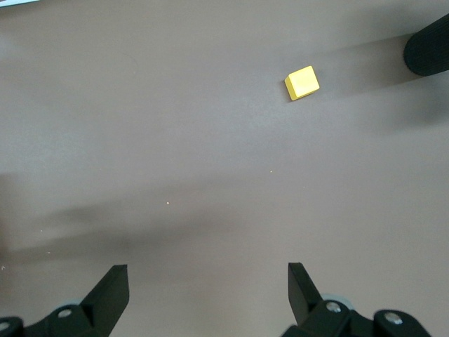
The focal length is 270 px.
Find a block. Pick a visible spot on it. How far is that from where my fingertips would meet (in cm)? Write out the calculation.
Where the fingertips would meet: pixel (208, 268), depth ≈ 16.4 cm
Block: pixel (302, 83), depth ≈ 54.6 cm
Ahead = object depth - fingertip depth = 54.6 - 16.4 = 38.2 cm
Right of the fingertips ≈ 16.5 cm
Down from the fingertips ≈ -23.4 cm
Straight-line distance = sqrt(ahead^2 + right^2 + down^2) = sqrt(38.2^2 + 16.5^2 + (-23.4)^2) = 47.7 cm
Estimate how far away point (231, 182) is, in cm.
61.7
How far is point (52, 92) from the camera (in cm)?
60.5
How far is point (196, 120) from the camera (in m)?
0.604
